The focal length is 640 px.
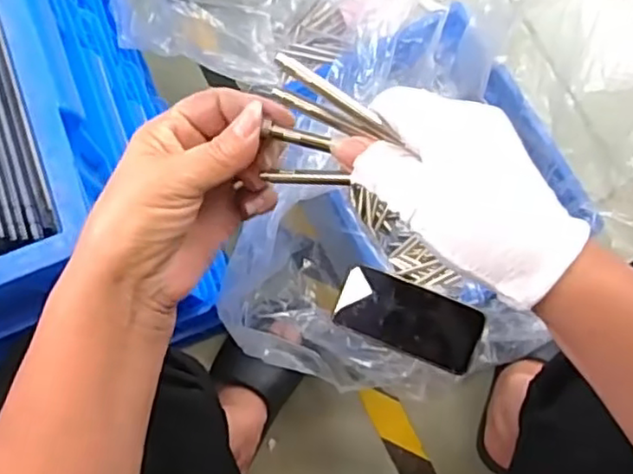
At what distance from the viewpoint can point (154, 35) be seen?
33.45 inches

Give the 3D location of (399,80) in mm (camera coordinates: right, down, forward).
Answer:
(80, -151, 615)

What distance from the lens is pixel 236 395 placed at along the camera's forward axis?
72.1cm

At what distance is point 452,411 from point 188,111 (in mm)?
619

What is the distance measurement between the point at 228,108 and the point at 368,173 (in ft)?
0.28

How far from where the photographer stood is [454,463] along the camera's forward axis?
2.645 ft

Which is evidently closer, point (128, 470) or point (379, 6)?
point (128, 470)

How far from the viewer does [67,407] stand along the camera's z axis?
307 millimetres

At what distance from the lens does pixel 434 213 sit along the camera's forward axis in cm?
28.0

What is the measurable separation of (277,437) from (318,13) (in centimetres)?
57.7

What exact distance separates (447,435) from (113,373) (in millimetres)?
598

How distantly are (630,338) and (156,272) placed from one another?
0.728 ft

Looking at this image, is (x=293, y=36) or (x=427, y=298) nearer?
(x=427, y=298)

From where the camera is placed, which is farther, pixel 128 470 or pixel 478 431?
pixel 478 431

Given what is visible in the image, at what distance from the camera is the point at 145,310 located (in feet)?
1.06

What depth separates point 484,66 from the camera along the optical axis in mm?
709

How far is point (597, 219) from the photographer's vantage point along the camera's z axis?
710 mm

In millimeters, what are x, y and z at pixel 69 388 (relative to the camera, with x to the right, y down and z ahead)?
(-118, 73, 307)

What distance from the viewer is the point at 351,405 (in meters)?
0.81

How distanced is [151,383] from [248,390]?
1.327ft

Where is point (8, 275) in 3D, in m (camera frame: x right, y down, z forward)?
(-0.171, 0.021, 0.355)

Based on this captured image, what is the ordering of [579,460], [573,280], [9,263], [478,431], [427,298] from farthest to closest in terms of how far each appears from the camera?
[478,431]
[427,298]
[579,460]
[9,263]
[573,280]

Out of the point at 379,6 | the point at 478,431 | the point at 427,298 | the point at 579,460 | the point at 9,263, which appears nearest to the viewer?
the point at 9,263
